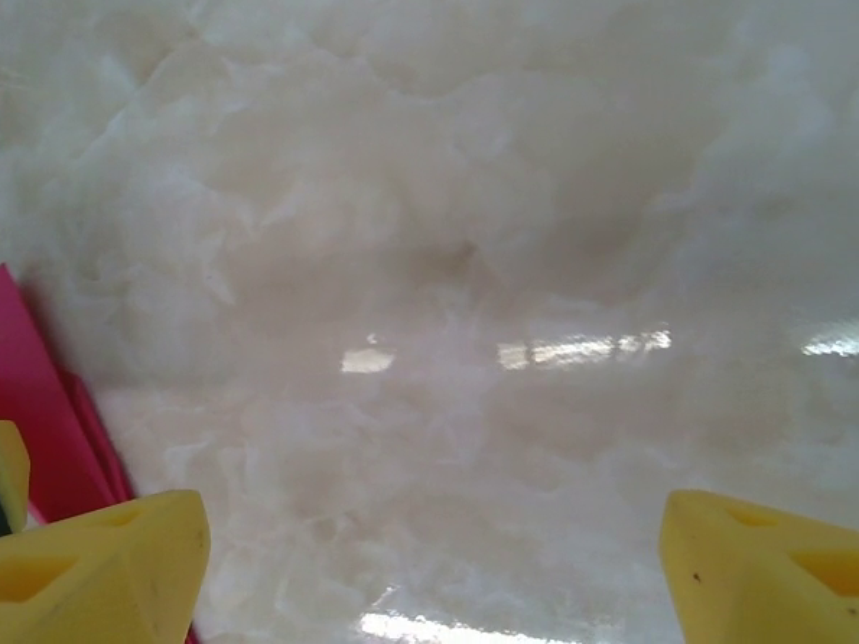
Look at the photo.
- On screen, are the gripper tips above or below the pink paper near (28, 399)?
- The gripper tips appear below the pink paper near (28, 399) in the photo.
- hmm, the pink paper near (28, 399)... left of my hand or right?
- For the pink paper near (28, 399), it's left.
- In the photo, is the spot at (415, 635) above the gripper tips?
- No.
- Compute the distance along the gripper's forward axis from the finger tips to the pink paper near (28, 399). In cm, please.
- Approx. 11.3 cm.
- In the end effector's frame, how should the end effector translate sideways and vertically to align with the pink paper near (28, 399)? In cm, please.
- Shift 15.7 cm left and 5.6 cm down.
